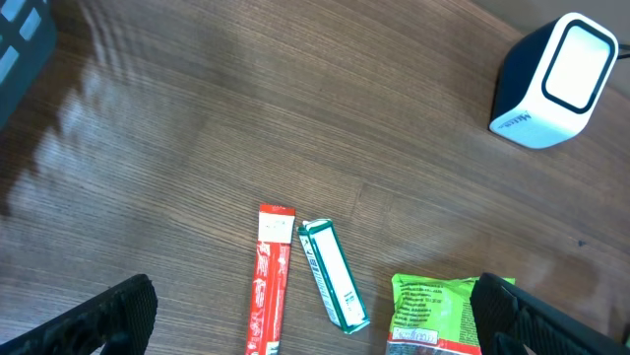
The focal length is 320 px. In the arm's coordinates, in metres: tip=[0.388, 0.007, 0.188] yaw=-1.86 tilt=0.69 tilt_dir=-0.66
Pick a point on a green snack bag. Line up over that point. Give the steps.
Green snack bag: at (431, 326)
Spot straight below the gripper: (249, 253)
Offset right in the image ≈ 0.174 m
Offset up in the image ≈ -0.068 m
Image right, in the arm's axes = (cos(yaw), sin(yaw)) = (cos(-1.86), sin(-1.86)) = (-0.285, -0.958)
Image up, in the arm's axes = (-sin(yaw), cos(yaw)) = (0.958, -0.285)
Move = offset right × image right + offset up × image up = 0.174 × (-0.285, -0.958) + (-0.068) × (0.958, -0.285) = (-0.115, -0.147) m
New position = tip + move = (0.388, 0.007) + (-0.115, -0.147) = (0.273, -0.140) m
Length of the move = √((-0.115)² + (-0.147)²) = 0.187 m
Lined up before the move (within 0.02 m)? 0.187 ≥ 0.02, so no
